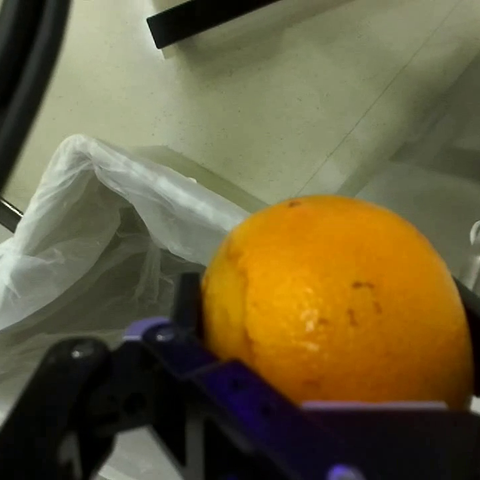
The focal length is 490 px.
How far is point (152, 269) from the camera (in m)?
1.08
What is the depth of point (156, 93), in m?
1.25
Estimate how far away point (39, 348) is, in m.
0.79
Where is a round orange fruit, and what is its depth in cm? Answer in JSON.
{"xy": [333, 305], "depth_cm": 11.8}
